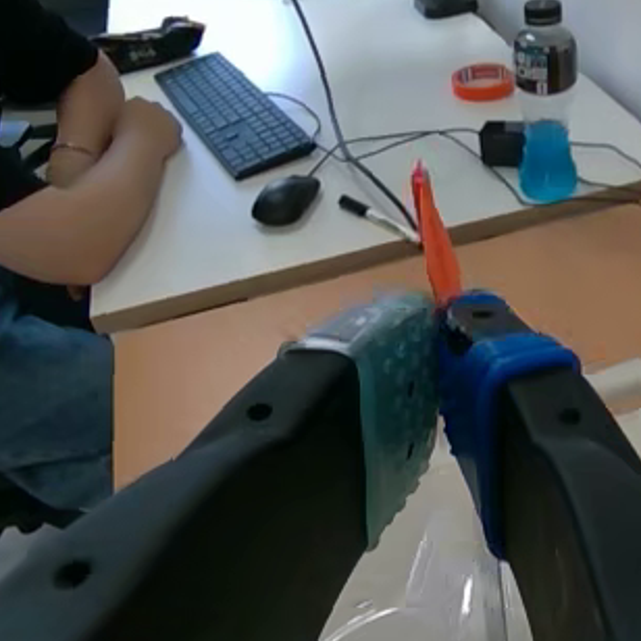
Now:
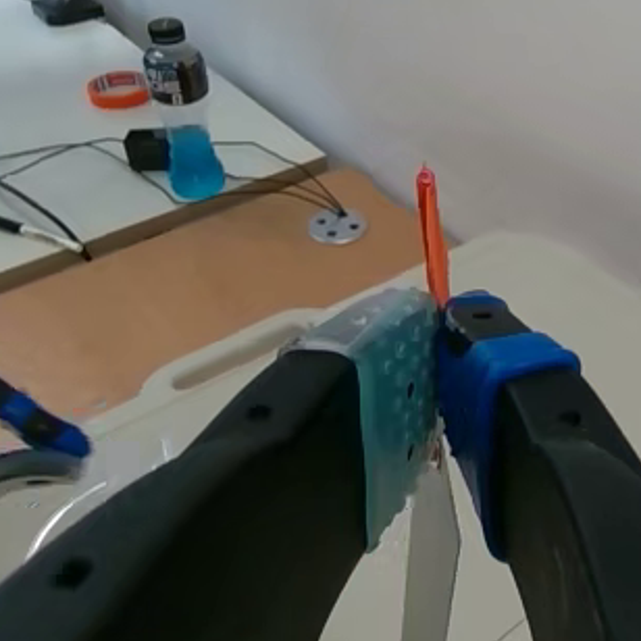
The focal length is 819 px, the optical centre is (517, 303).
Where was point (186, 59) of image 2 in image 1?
[558, 43]
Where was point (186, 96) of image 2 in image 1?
[551, 85]
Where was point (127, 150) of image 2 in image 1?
[481, 143]
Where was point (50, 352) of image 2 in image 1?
hidden
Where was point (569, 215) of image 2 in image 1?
out of view
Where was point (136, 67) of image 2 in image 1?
[502, 59]
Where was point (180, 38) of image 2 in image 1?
[555, 20]
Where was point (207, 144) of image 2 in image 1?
[563, 143]
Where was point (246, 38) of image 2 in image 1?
[619, 33]
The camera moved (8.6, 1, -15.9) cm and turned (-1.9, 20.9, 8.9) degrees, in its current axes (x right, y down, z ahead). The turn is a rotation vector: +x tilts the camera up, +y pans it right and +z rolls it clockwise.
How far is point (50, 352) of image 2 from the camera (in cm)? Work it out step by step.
Same point in image 1: hidden, so can't triangulate
Depth by eye ≈ 84.5 cm
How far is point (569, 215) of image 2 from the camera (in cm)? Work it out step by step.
Same point in image 1: out of view, so can't triangulate
Depth by eye ≈ 87.8 cm
